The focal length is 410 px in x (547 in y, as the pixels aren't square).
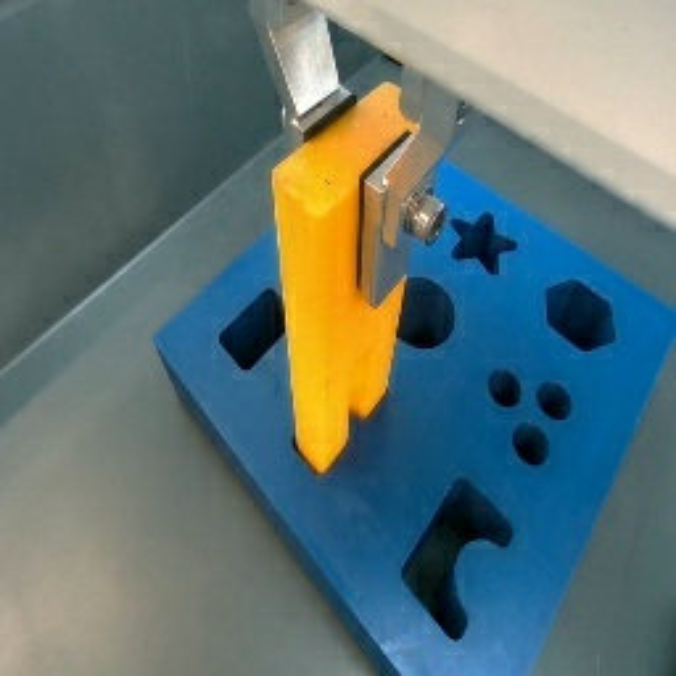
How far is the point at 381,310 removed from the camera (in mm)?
167

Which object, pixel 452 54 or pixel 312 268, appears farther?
pixel 312 268

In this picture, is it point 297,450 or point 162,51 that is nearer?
point 297,450

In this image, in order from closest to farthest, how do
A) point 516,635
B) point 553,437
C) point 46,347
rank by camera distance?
point 516,635, point 553,437, point 46,347

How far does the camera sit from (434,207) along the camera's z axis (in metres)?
0.111

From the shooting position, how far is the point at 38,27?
26.3cm

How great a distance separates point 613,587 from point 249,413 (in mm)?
212

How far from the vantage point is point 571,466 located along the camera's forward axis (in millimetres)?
205

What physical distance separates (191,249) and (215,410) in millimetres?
164

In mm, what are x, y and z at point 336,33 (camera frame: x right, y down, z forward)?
(7, -244, 436)

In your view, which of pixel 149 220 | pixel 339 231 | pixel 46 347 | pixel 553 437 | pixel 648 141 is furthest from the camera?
pixel 149 220

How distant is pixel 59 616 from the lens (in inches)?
8.78

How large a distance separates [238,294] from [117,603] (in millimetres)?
148

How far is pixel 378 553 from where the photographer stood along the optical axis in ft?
0.619

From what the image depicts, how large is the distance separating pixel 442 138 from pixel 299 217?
0.041 m

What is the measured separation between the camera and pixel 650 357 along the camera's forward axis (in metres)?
0.233

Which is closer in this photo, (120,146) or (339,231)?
(339,231)

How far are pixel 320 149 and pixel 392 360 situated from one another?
0.110 meters

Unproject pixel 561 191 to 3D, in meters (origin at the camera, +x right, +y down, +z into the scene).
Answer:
(0.211, -0.101, 0.374)

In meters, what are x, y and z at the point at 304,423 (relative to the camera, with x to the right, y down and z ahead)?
(-0.012, 0.029, 0.187)

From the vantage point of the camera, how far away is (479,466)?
20.6 centimetres

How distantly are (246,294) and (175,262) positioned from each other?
11.7 centimetres

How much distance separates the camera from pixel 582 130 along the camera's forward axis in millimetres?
64
